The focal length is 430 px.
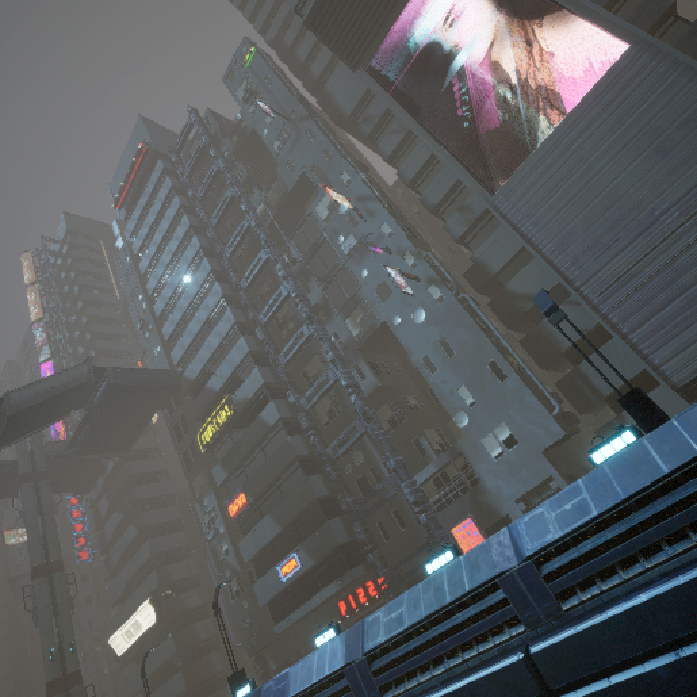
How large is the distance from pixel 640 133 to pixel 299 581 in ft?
98.5

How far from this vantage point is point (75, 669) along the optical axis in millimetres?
35376

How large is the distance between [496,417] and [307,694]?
14638 mm

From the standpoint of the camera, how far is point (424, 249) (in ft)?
93.0

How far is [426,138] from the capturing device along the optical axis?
2516 centimetres

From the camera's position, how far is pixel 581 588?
8.59 meters

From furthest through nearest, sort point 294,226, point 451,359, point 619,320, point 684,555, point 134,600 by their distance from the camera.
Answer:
point 134,600, point 294,226, point 451,359, point 619,320, point 684,555

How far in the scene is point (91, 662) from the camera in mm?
57181

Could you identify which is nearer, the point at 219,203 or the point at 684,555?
the point at 684,555

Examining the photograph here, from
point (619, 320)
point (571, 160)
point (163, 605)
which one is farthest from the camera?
point (163, 605)

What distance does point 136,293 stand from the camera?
1958 inches

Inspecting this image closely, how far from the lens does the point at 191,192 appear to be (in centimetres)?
4192

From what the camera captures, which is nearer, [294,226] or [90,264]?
[294,226]

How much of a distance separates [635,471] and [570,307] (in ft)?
50.4

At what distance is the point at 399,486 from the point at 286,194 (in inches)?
979

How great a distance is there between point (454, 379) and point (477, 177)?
2831 centimetres

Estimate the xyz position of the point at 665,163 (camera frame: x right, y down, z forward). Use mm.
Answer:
(13031, -7599, 16962)

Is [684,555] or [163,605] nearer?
[684,555]

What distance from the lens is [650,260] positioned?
16999 mm

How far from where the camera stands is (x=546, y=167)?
2029 centimetres

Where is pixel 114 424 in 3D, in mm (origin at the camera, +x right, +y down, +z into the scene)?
(-20699, 6831, 40301)

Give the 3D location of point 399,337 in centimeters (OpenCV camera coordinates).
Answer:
(332, -65, 2703)

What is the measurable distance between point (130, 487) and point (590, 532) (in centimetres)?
5252
